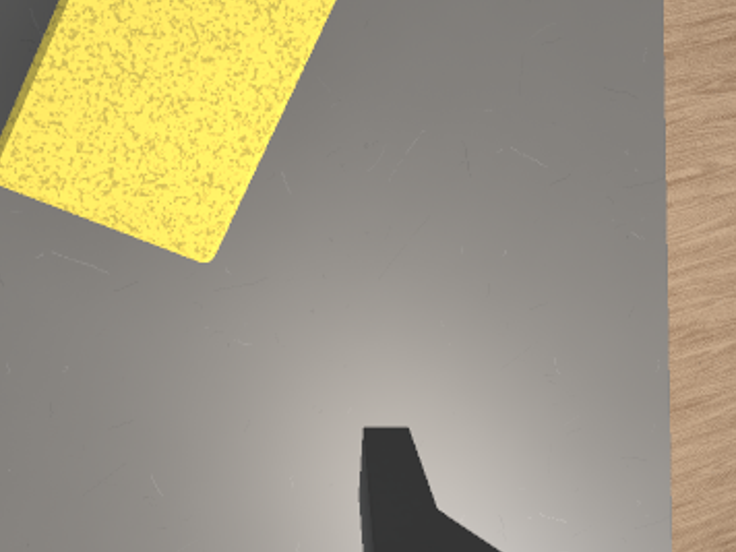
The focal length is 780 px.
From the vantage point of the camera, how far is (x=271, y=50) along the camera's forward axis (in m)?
0.20

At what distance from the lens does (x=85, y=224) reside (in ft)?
0.76

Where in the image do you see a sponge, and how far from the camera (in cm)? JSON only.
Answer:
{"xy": [172, 48], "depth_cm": 19.1}

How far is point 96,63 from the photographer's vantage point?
186mm

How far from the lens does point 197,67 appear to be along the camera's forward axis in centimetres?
19.4

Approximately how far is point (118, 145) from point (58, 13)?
0.04m

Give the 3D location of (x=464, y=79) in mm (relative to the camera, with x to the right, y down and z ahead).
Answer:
(32, -66, 259)

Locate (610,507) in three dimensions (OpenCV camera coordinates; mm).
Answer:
(102, 97, 346)

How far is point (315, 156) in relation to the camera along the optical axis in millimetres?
250

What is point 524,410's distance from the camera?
1.027 ft

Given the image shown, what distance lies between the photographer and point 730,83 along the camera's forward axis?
1.34 metres

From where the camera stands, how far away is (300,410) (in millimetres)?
279
